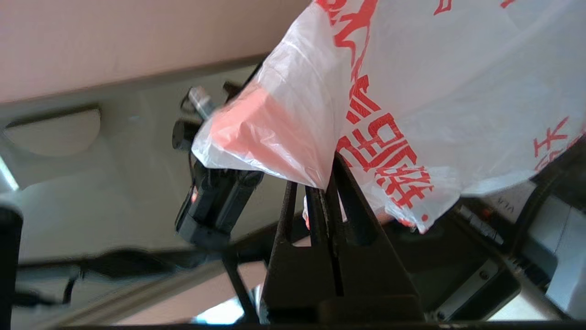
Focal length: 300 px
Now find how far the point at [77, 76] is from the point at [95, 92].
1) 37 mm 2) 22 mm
1
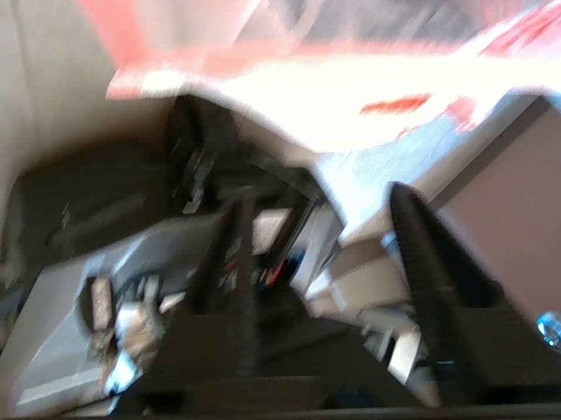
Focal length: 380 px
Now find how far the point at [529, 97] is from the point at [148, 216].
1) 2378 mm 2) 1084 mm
2
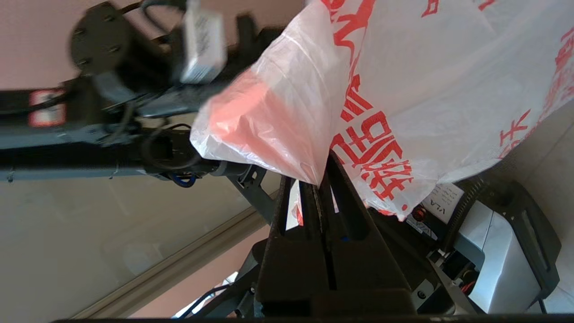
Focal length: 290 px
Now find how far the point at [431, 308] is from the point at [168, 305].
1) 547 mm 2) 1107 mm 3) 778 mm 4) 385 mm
3
